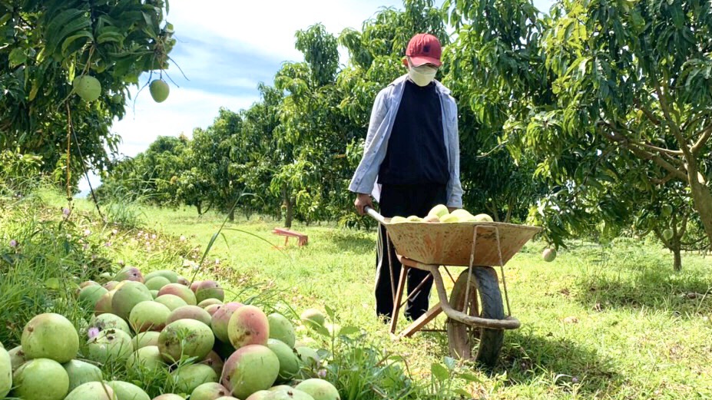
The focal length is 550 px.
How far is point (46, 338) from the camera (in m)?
1.420
